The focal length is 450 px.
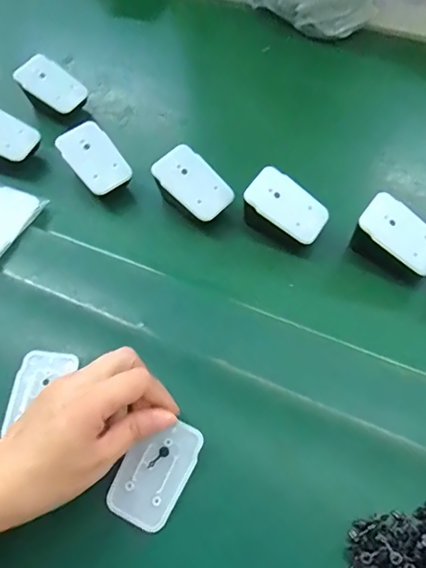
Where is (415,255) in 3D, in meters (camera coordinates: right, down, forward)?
(0.157, -0.022, 0.352)

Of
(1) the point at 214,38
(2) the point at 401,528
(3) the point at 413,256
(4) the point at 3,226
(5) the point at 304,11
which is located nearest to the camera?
(2) the point at 401,528

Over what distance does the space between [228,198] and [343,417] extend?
201 mm

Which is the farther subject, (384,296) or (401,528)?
(384,296)

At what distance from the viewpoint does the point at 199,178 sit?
0.390 metres

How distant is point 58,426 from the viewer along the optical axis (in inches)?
10.23

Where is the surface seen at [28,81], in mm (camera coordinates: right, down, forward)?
(-183, -202, 452)

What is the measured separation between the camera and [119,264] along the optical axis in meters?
0.407

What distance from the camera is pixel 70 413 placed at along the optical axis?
266mm

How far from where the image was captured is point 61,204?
43.4cm

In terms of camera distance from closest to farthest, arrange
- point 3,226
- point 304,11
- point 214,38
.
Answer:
point 3,226
point 304,11
point 214,38

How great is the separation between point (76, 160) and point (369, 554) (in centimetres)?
37.1

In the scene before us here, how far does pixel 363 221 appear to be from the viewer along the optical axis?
352 mm

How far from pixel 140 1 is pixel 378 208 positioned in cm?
44.0

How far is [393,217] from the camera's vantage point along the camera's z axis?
0.358 m

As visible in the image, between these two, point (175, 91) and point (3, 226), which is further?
point (175, 91)

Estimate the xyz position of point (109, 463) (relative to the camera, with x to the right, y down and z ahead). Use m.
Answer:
(-0.063, 0.110, 0.278)

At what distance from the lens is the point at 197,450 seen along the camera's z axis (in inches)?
12.30

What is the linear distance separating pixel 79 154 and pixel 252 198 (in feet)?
0.526

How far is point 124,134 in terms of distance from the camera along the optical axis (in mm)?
463

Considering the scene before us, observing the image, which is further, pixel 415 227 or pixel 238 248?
pixel 238 248

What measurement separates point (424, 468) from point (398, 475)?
0.019 meters

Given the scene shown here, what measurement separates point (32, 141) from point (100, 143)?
0.077 meters
